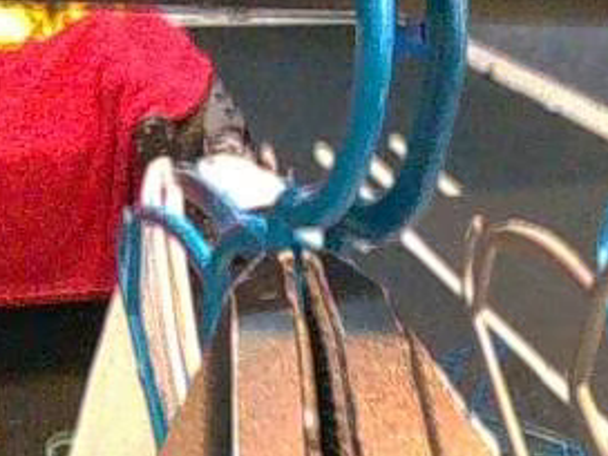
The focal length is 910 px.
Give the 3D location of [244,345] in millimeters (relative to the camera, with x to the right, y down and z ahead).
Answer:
(-6, 11, 85)

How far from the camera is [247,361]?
84 millimetres

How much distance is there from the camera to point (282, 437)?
0.077m

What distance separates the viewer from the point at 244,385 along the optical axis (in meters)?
0.081

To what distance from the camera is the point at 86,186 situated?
123.4 centimetres

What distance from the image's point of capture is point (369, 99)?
4.80 inches

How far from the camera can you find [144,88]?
1242 millimetres

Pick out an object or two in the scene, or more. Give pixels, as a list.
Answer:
- blue hanger hook (367, 36)

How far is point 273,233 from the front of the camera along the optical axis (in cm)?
11.5

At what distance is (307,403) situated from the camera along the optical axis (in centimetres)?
8.0
